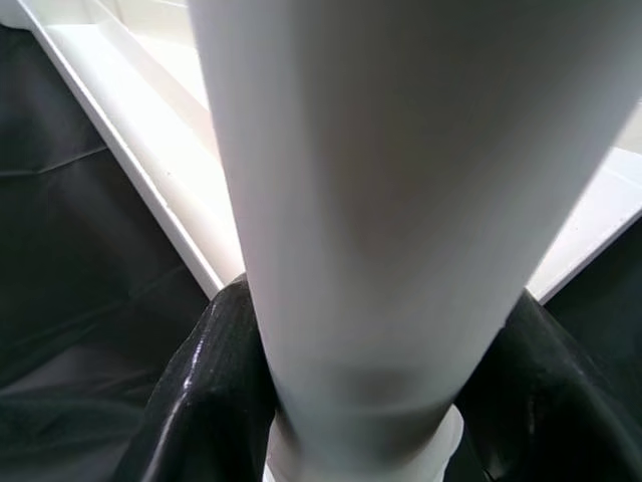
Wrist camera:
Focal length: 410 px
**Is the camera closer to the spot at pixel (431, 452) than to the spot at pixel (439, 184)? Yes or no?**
no

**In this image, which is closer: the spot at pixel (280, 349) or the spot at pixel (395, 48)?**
It looks like the spot at pixel (395, 48) is nearer.

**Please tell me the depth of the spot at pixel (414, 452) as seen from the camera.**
Approximately 7.2 cm.

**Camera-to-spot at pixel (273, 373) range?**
Close to 6.6 cm.

